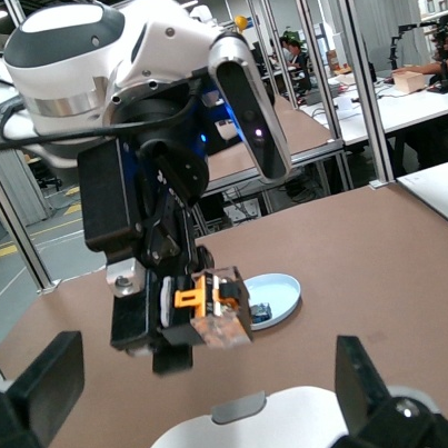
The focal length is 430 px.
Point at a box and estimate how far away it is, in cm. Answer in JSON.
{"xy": [408, 82], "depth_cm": 255.4}
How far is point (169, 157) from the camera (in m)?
0.324
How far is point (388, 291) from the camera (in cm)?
84.5
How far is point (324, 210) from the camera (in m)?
1.314
